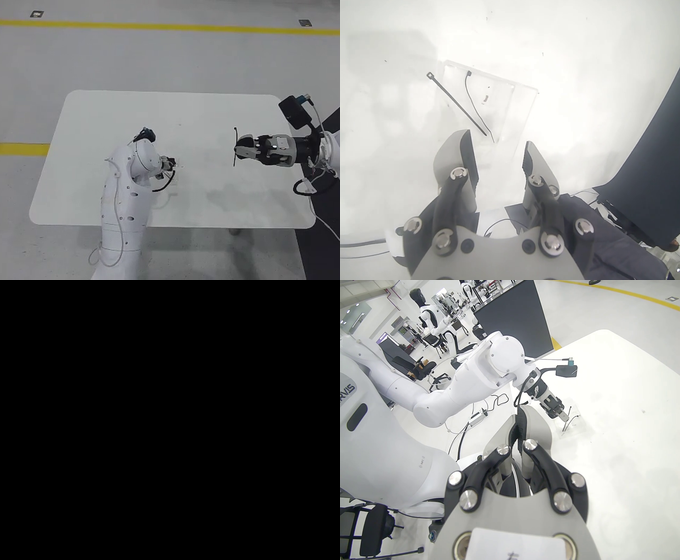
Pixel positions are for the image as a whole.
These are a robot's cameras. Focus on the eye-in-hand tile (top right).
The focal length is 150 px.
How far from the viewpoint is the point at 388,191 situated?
0.164 meters

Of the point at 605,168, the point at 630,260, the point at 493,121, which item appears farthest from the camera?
the point at 630,260

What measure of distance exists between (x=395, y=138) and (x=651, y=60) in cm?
47.5

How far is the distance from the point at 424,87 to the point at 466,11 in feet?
0.266

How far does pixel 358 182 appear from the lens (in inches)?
5.64

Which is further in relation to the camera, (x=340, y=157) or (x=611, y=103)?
(x=611, y=103)

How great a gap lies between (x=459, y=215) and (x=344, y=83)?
0.152 m

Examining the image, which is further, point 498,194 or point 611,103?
point 611,103

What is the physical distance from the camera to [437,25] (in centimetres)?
12.4

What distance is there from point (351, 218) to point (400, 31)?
22.7 cm

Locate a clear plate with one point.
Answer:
(520, 107)

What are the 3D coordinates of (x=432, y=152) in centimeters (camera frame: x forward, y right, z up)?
(17.1, -9.6, -1.5)

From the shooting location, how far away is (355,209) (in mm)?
153

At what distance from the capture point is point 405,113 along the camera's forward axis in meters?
0.141

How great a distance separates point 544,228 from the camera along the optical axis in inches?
2.40

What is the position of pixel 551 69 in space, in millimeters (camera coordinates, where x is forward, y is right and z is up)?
(199, 55, 94)

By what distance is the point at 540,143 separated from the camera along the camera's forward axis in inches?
10.08

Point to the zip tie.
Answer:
(457, 104)

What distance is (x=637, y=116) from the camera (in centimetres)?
37.5
